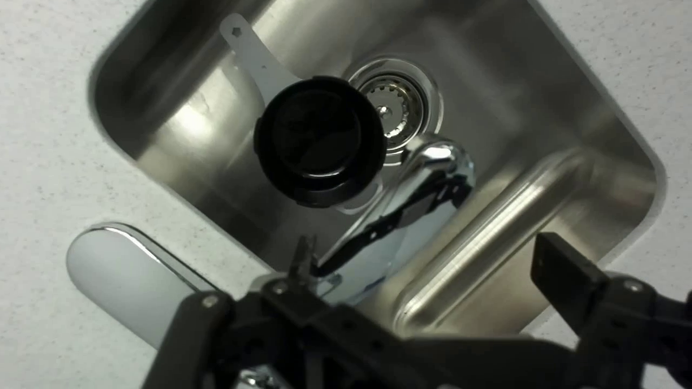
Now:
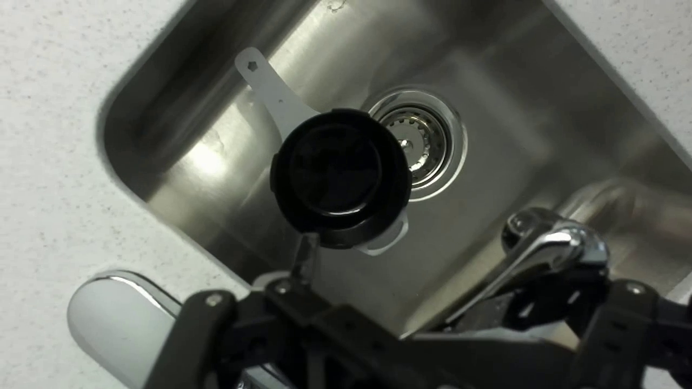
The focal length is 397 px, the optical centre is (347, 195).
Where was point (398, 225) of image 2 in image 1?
[373, 187]
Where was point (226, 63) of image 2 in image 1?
[211, 27]
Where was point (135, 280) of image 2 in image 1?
[128, 231]
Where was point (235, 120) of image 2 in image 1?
[221, 83]
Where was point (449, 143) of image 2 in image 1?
[426, 111]
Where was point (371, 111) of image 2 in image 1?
[352, 78]
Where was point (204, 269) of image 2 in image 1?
[191, 223]
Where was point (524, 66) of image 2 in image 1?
[499, 39]
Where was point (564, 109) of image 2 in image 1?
[535, 82]
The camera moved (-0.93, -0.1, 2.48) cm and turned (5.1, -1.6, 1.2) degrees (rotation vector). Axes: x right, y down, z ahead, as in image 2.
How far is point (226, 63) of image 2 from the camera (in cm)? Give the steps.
Match in image 1: (211, 27)
Lens distortion: small
With the camera's turn undone = (211, 27) rotated by (-5.1, 1.6, -1.2) degrees = (224, 71)
Shift in y = 71 - 63 = 8 px, too small to triangulate
Depth: about 35.3 cm
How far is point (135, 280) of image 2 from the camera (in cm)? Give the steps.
Match in image 1: (128, 231)
Lens distortion: small
With the camera's turn undone = (128, 231) rotated by (-5.1, 1.6, -1.2) degrees = (141, 271)
Shift in y = 271 - 280 = -9 px, too small to triangulate
Depth: about 24.9 cm
